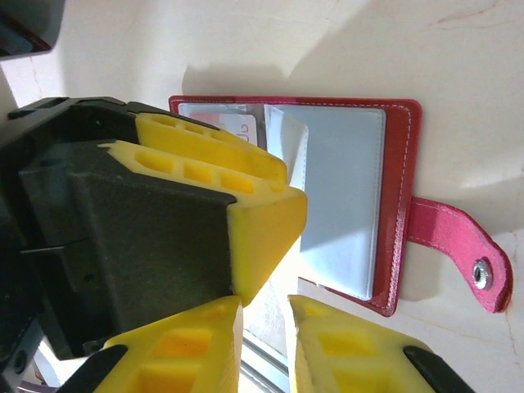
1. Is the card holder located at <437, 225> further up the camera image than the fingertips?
yes
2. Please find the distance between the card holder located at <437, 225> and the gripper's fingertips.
8.5 cm
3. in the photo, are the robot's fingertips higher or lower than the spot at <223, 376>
higher
